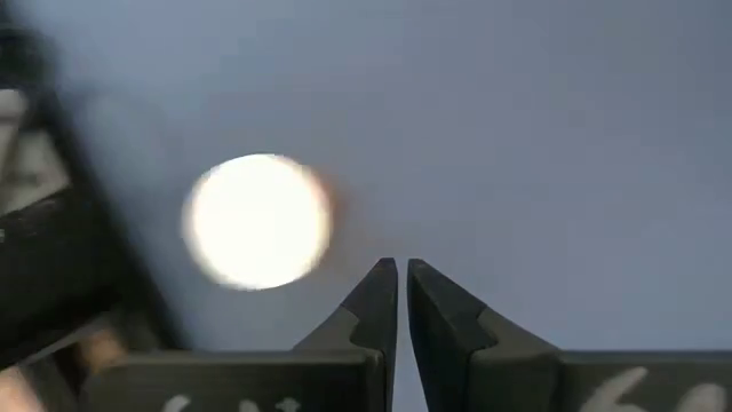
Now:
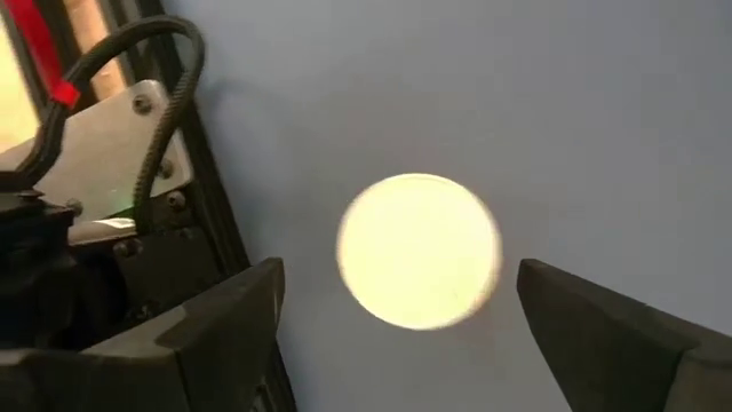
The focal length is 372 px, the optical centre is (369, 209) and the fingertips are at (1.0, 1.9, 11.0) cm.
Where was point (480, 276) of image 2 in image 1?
[310, 246]
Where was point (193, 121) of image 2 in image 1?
[62, 126]
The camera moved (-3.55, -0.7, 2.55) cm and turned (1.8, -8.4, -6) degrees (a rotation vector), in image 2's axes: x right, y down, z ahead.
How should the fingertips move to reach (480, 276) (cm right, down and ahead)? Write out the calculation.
In image 1: (310, 246)
Lens distortion: small
Corrected for the turn = (310, 246) rotated by (-1.8, 8.4, 6) degrees = (361, 254)
Disparity in x = 361 - 480 = -119 px
Pixels from centre = 361 - 369 = -8 px
Depth = (focal length * move right - pixels from centre * move ahead) / disparity = (372 * (-3.55) - (-8) * 2.55) / (-119) = (-1320.6 - (-20.4)) / (-119) = -1300.2 / (-119) = 10.9 cm
Right of the camera = (x - centre x) * depth / focal length = (480 - 369) * 10.9 / 372 = 3.3 cm
Down from the camera = (y - centre y) * depth / focal length = (276 - 209) * 10.9 / 372 = 2.0 cm
From the fingertips = (right, down, depth) - fingertips = (3.3, 2.0, 10.9) - (1.0, 1.9, 11.0) = (2.3, 0.1, -0.1) cm
If I closed now, would that point be between the fingertips? maybe
